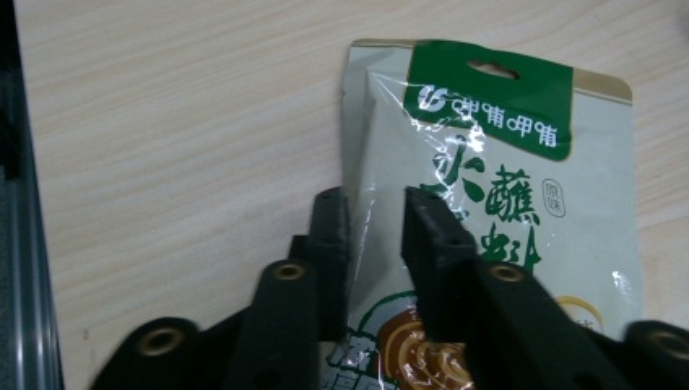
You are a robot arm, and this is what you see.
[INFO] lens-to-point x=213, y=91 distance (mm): 167
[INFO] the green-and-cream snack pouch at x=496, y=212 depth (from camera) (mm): 136
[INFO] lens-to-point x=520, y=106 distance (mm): 149
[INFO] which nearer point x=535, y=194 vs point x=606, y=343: point x=606, y=343
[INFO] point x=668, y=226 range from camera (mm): 139
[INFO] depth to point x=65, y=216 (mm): 149
